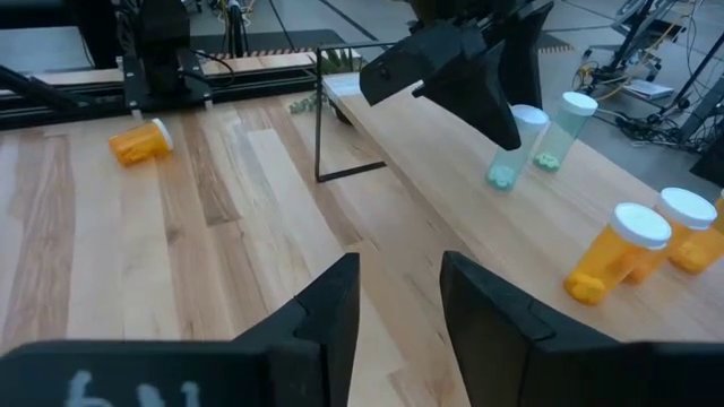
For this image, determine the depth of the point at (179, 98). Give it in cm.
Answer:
58.0 cm
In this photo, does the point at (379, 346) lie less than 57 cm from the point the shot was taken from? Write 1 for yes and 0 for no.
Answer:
1
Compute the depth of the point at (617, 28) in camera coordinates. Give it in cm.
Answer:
314.2 cm
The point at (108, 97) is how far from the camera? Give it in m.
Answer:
0.566 m
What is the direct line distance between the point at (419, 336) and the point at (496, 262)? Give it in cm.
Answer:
14.8 cm
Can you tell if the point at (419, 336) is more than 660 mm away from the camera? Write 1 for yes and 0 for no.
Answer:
0
